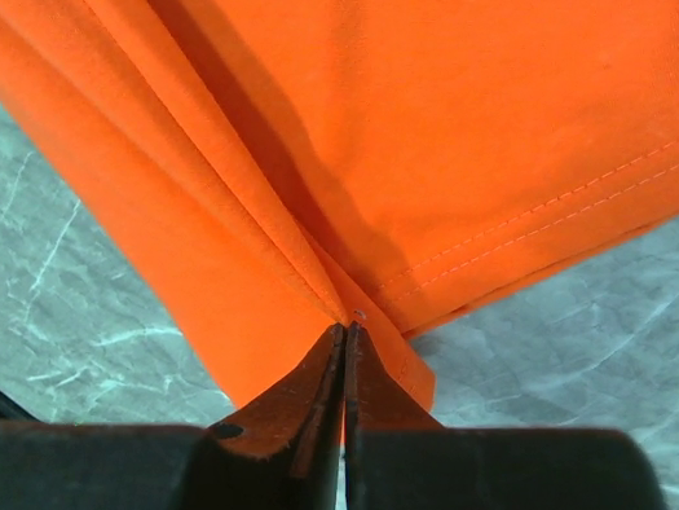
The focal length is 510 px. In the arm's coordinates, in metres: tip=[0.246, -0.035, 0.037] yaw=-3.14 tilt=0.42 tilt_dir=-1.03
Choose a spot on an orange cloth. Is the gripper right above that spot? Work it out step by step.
Orange cloth: pixel (458, 136)
Spot straight below the gripper: (355, 315)
Offset right in the picture ≈ 0.026 m
Offset up in the picture ≈ 0.055 m
Picture right, in the arm's axes = (cos(yaw), sin(yaw)) = (cos(-3.14), sin(-3.14)) = (-1.000, -0.002)
Picture up, in the arm's axes = (-sin(yaw), cos(yaw)) = (0.002, -1.000)
Move = offset right × picture right + offset up × picture up = 0.026 × (-1.000, -0.002) + 0.055 × (0.002, -1.000) = (-0.026, -0.055) m
Target = tip + move = (0.246, -0.035) + (-0.026, -0.055) = (0.220, -0.090) m
Length of the move = √((-0.026)² + (-0.055)²) = 0.061 m
Lined up (within 0.02 m)? 0.061 ≥ 0.02, so no
